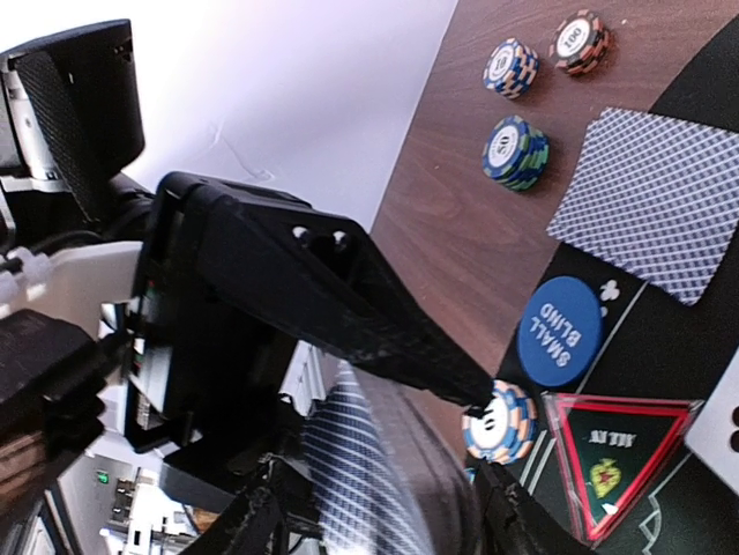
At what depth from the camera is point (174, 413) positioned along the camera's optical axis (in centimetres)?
10.5

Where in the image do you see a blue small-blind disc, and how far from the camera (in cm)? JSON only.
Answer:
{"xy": [561, 330], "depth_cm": 15.5}

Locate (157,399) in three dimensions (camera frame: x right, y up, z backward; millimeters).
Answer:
(-65, -37, -101)

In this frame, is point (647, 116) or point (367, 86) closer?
point (647, 116)

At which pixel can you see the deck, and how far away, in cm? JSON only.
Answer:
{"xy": [364, 461], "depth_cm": 9.0}

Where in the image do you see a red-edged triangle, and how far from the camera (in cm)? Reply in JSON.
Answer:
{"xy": [618, 457], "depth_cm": 11.1}

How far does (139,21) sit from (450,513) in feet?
1.763

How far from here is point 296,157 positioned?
1.518 ft

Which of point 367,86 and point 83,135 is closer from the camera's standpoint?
point 83,135

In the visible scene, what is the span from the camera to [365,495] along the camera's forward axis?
8.3cm

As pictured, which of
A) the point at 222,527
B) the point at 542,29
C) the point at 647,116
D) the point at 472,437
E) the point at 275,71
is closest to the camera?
the point at 222,527

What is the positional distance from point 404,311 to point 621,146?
0.406 ft

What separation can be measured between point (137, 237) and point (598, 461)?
0.188 metres

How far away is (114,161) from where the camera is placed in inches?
4.93

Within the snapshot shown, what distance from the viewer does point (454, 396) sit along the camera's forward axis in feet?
0.289

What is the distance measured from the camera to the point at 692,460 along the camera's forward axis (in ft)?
0.284

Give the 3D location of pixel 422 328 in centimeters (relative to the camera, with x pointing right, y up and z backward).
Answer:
(1.3, -1.5, -10.6)

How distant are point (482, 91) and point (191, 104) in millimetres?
337

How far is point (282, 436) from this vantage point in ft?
0.460

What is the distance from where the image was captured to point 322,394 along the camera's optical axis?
18.60 inches
